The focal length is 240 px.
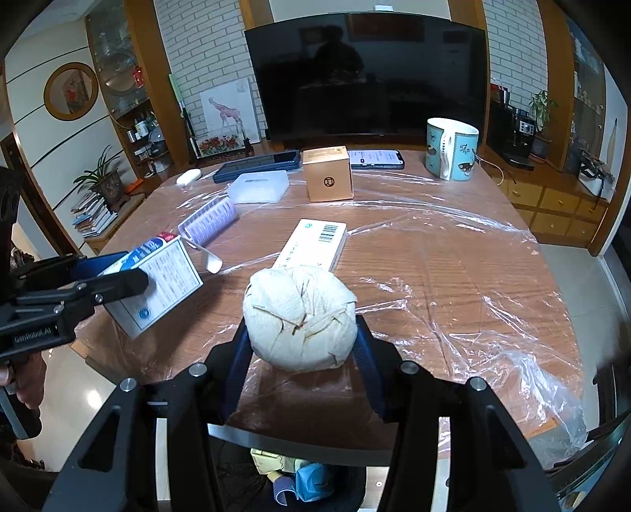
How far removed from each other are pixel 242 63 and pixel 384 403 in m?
1.877

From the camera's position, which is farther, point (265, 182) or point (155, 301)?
point (265, 182)

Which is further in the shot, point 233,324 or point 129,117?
point 129,117

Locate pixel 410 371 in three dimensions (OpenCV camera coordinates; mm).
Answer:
(37, 37, 72)

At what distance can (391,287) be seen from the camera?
0.660 ft

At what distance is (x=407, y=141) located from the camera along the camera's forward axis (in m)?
1.187

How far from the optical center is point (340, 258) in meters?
0.235

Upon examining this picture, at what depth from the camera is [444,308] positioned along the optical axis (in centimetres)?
17.5

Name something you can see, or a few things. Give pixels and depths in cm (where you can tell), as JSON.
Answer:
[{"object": "clear plastic case", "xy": [260, 187]}, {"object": "cardboard cube", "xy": [327, 173], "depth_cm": 27.9}, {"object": "mug", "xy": [451, 149], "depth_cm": 26.8}, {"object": "tablet", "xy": [256, 163], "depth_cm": 40.3}, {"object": "phone", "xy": [376, 158], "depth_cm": 36.4}, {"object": "plastic-covered wooden table", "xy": [434, 275], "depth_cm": 20.0}]

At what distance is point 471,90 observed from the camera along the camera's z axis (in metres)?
0.773

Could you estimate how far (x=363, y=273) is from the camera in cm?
21.7

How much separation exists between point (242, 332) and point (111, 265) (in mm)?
139

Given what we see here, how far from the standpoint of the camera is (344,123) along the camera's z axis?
3.680 ft

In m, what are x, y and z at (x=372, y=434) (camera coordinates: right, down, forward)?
(0.045, 0.110, 0.125)

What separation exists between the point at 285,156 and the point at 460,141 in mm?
291

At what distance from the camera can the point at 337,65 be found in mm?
885

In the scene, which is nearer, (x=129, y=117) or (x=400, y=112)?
(x=400, y=112)

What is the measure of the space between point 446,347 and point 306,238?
161 millimetres
